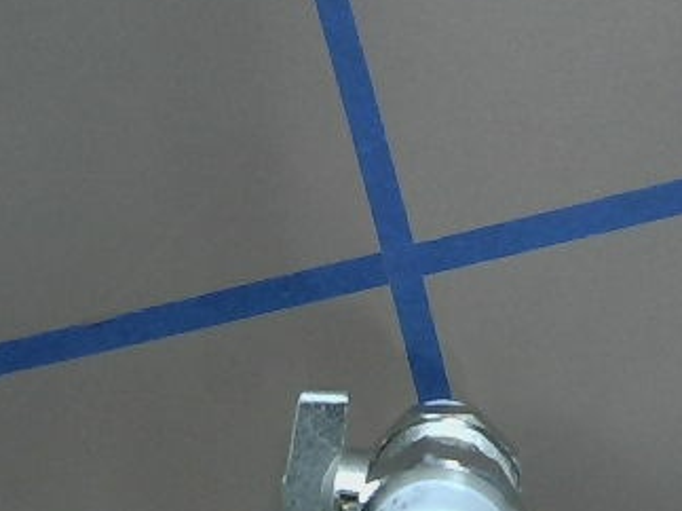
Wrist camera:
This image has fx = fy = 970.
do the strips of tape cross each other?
yes, the two strips cross each other.
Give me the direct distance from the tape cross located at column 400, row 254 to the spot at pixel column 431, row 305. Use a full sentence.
The vector from the tape cross located at column 400, row 254 to the spot at pixel column 431, row 305 has a length of 18 mm.
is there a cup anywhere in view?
no, there's no cup in view.
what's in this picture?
two strips of blue tape cross on a plain grey-brown surface, with a shiny metal fitting that has a small lever poking in at the bottom.
